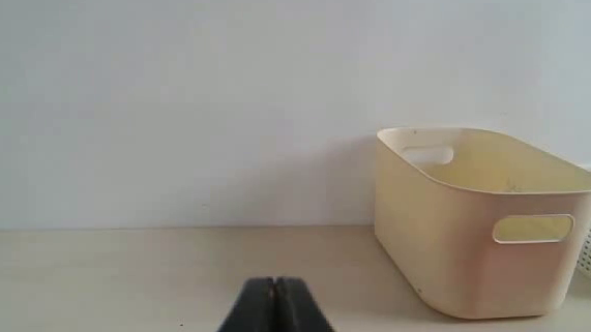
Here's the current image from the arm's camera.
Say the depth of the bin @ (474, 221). 46.2 cm.
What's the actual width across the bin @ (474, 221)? 24.1 cm.
